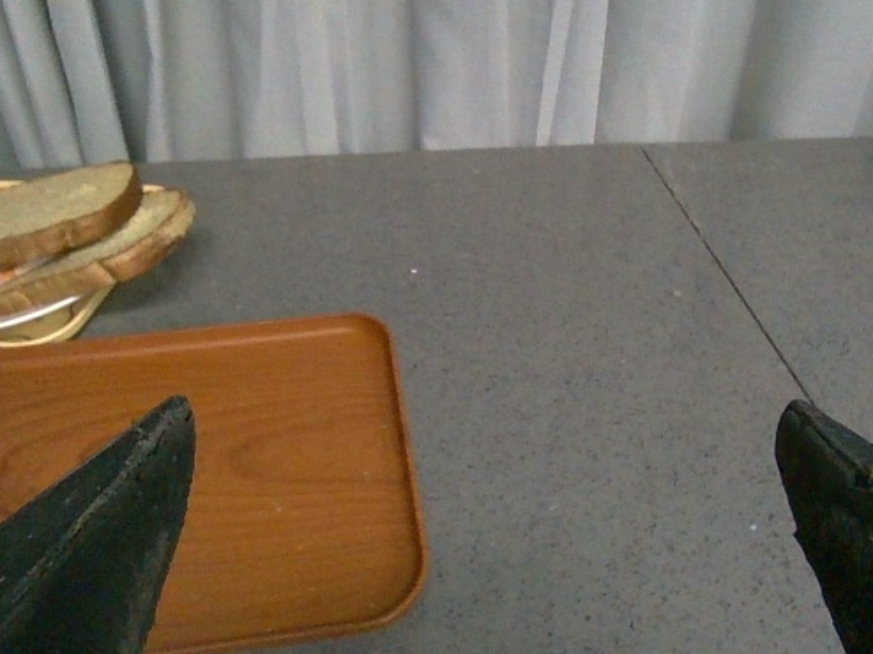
the brown wood-grain tray near [304, 545] along-axis offset from the fingertips: 15.4 centimeters.
the brown wood-grain tray near [304, 545] above/below tool axis (wrist cam): 22.5 centimeters down.
the brown wood-grain tray near [304, 545] left-right offset from the gripper axis: 6.9 centimeters to the left.
